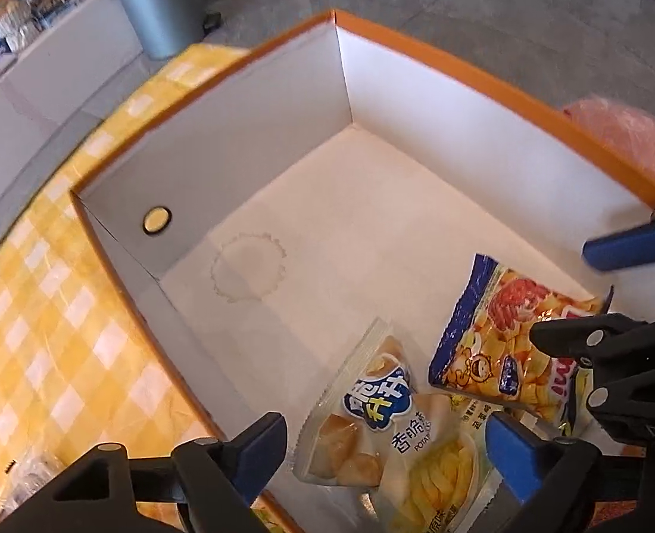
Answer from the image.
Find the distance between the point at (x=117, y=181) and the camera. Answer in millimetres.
239
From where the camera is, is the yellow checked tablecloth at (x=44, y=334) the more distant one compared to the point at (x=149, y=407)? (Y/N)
Y
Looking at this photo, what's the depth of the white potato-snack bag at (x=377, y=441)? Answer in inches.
7.1
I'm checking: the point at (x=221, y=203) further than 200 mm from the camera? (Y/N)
Y
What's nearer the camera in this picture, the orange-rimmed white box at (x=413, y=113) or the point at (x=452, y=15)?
orange-rimmed white box at (x=413, y=113)
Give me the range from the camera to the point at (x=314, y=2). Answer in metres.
1.300
